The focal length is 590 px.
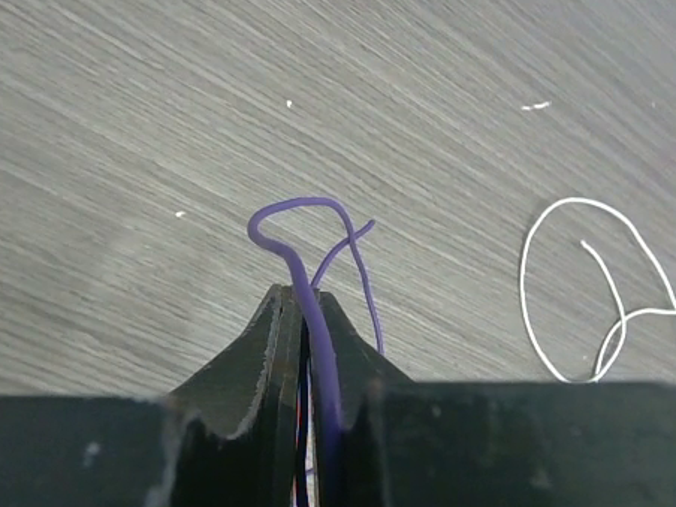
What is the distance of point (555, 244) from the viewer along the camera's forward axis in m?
0.34

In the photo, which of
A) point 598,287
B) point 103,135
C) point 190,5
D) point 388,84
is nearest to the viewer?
point 103,135

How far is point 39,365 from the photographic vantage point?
0.20 metres

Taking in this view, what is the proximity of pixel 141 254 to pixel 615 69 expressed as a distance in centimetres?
32.3

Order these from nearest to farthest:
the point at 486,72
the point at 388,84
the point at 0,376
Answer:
1. the point at 0,376
2. the point at 388,84
3. the point at 486,72

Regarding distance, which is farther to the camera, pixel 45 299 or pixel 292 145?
pixel 292 145

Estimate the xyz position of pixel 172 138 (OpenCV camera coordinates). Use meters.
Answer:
(-0.068, -0.047, 0.236)

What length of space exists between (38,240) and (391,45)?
19.0 centimetres

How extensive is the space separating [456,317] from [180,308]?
0.14 meters

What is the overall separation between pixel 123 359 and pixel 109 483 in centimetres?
20.1

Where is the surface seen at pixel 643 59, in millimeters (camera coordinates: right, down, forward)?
(206, -131, 397)

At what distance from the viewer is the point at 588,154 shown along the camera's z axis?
358mm

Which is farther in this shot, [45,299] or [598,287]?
[598,287]

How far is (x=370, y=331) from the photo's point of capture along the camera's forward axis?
0.889ft

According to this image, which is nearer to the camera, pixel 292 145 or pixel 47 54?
pixel 47 54

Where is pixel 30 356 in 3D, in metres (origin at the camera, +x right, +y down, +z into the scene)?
(-0.108, 0.036, 0.203)

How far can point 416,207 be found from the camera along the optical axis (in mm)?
292

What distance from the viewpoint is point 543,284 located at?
328mm

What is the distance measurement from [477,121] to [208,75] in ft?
0.49

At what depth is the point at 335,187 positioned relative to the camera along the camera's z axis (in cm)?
27.1

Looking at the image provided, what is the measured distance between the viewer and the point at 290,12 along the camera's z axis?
10.59 inches

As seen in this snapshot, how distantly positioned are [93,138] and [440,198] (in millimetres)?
167

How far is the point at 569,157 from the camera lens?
35.0cm
